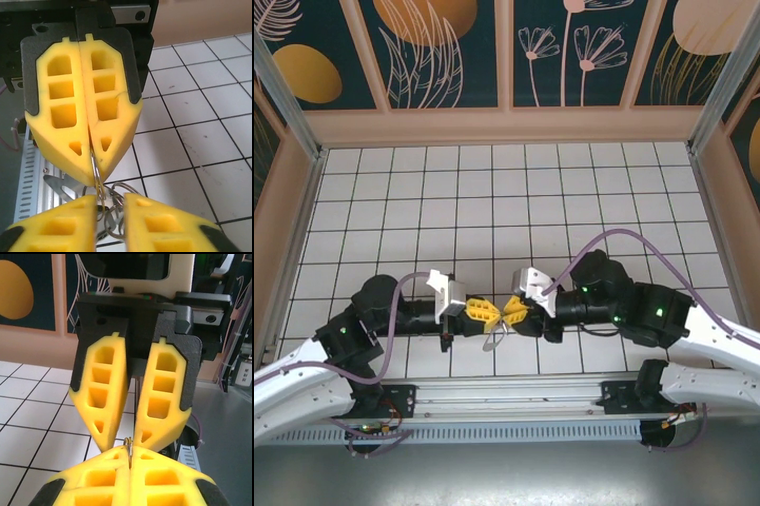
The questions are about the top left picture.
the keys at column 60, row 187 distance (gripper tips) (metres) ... 0.301
